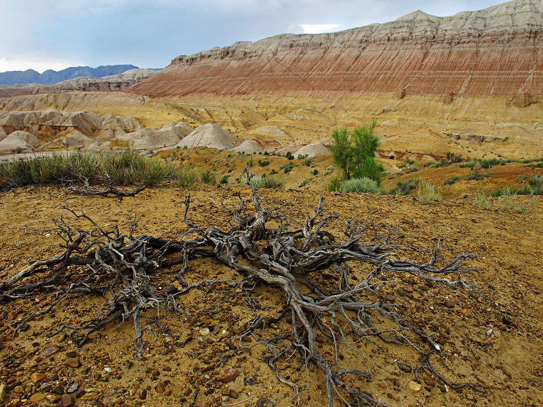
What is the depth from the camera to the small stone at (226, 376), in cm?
237.1
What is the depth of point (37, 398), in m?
2.039
